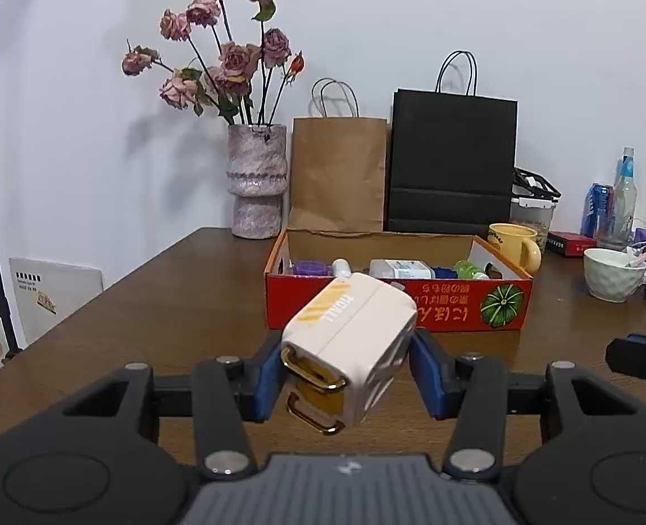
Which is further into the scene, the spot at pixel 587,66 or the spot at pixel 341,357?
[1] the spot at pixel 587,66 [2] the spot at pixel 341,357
1
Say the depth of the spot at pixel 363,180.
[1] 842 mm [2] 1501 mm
1
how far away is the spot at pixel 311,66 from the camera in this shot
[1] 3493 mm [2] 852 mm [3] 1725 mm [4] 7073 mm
2
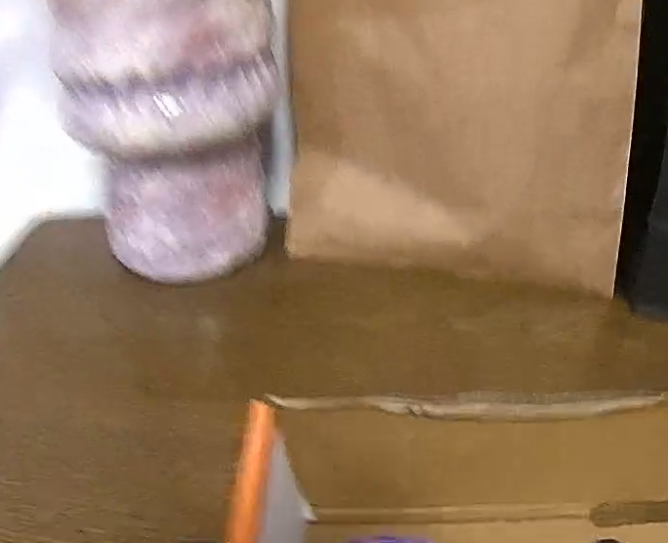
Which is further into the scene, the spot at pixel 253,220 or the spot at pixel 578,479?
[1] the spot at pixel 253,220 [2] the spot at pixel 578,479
1
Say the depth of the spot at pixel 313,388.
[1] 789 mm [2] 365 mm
2
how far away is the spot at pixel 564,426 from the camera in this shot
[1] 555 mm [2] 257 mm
2
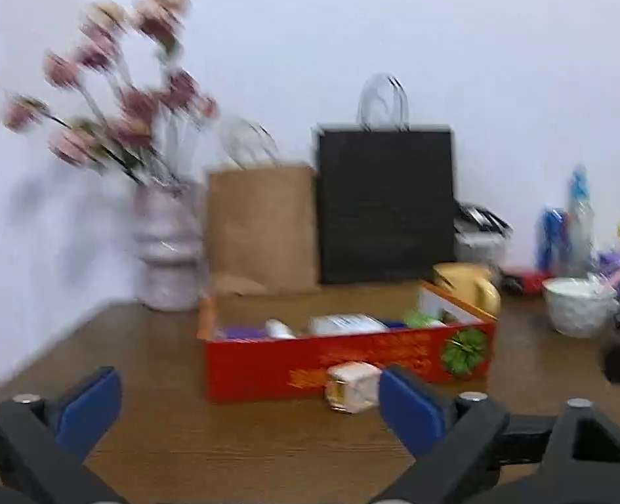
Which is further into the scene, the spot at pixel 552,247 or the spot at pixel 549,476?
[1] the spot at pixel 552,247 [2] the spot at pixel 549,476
1
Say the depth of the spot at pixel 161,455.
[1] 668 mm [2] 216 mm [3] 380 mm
3
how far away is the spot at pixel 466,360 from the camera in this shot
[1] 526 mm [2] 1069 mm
1
